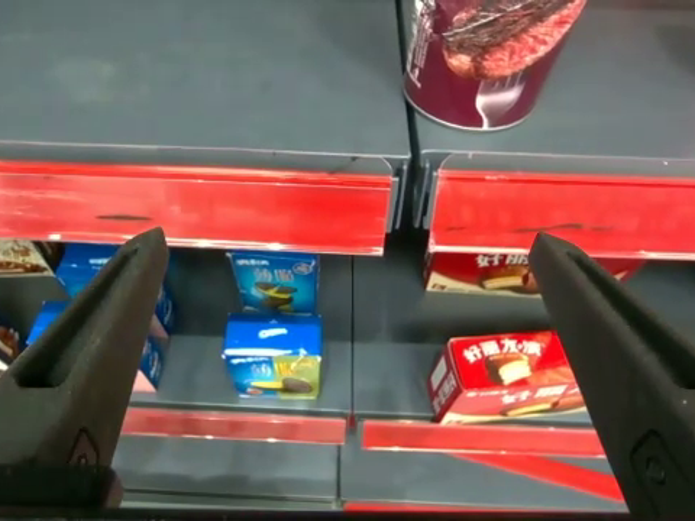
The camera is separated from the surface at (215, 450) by 646 mm.
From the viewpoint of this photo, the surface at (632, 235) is 225 mm away.
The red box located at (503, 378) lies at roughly 457 mm from the camera.
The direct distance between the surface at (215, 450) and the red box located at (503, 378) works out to 410 mm.
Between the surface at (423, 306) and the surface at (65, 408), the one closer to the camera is the surface at (65, 408).
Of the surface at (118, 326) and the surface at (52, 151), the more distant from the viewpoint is the surface at (52, 151).
